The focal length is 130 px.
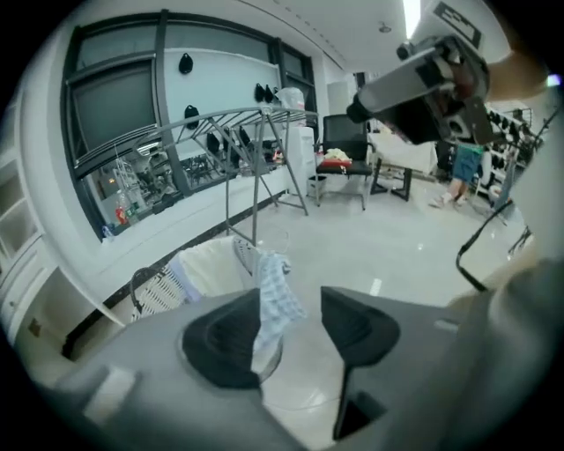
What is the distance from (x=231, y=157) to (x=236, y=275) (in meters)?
1.46

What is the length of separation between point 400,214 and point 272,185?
1.43 metres

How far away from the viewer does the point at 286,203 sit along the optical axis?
1.34 metres

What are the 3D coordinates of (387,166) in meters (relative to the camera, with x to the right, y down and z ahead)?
(2.096, -1.184, 2.306)

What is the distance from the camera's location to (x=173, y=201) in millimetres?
986

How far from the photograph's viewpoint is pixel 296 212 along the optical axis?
1348 millimetres

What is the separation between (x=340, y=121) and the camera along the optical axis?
3.948ft

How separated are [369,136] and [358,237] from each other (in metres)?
1.07

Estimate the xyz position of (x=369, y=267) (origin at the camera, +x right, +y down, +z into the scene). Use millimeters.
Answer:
(486, 270, 698)

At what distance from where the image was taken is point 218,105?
107.6cm

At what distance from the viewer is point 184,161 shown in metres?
1.05

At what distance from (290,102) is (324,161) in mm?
843

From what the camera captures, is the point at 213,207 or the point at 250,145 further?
the point at 250,145

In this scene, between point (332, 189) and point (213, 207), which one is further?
point (332, 189)

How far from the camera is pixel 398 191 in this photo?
1446mm

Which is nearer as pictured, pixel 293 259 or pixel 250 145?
pixel 293 259

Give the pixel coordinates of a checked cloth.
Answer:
(275, 295)

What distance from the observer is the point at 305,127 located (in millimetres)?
1318
